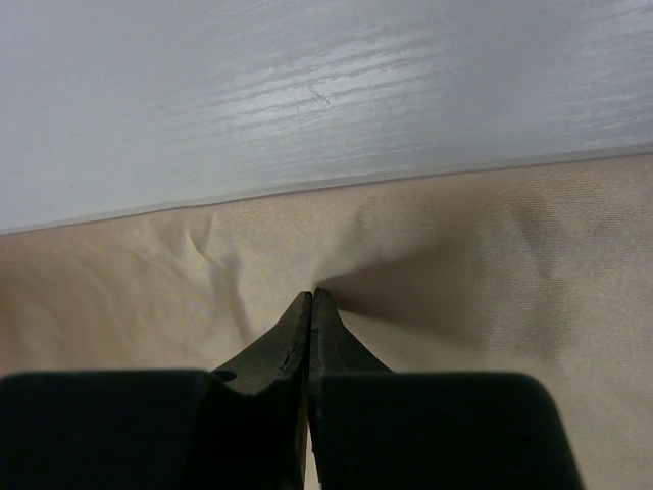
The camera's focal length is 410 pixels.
more remote of pixel (319, 267) and pixel (40, 237):
pixel (40, 237)
pixel (262, 315) z-depth:
17 cm
sensor-to-pixel (548, 40) distance:
10 cm
closer one (pixel (453, 232), pixel (17, 68)):
pixel (453, 232)
Euclidean pixel (262, 315)–pixel (17, 68):
14 cm
sensor-to-pixel (69, 88) distance:
16 cm
